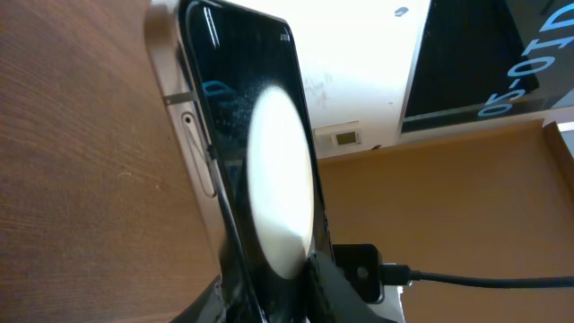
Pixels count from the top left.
Out of pixel 317,109 and pixel 108,194, which one is the farther away? Pixel 317,109
How far away does pixel 130,165 sit from the point where this was shot? 31.1 centimetres
From the viewpoint of this shot, is pixel 278,284 under 10 centimetres away? Answer yes or no. Yes
Identify the one closer to the camera: pixel 140,310 or pixel 39,162. Pixel 39,162
If I'm looking through this camera, how far away is pixel 473,62? 67.4 centimetres
Please compute the straight-line distance between pixel 278,284 and pixel 473,62. 78.5 centimetres
